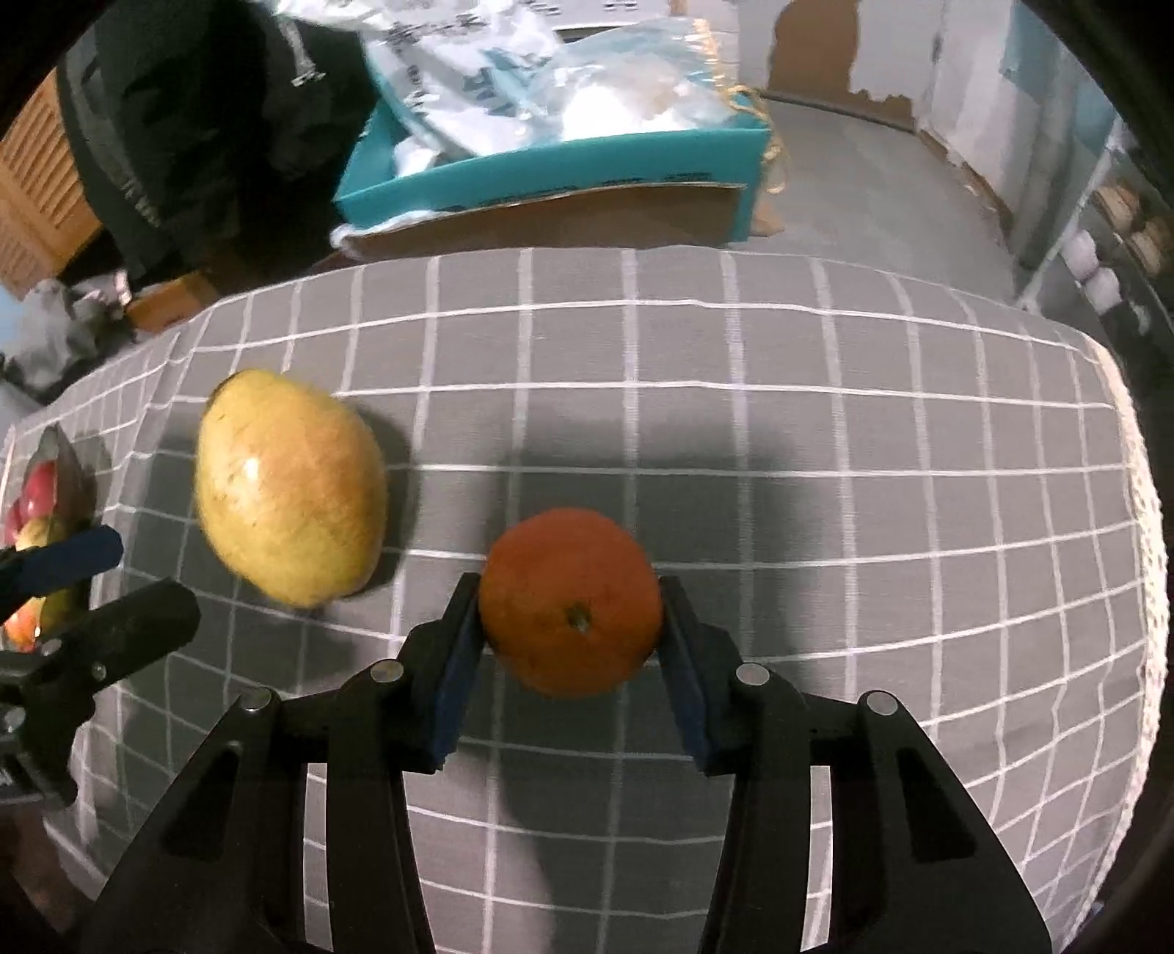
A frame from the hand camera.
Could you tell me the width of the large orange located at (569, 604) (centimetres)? About 3.9 cm.
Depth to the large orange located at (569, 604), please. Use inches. Approximately 3.4 in.
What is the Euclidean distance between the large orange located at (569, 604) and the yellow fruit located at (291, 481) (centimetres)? 8.7 cm or so.
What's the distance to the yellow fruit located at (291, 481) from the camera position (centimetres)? Maybe 11.3 cm.
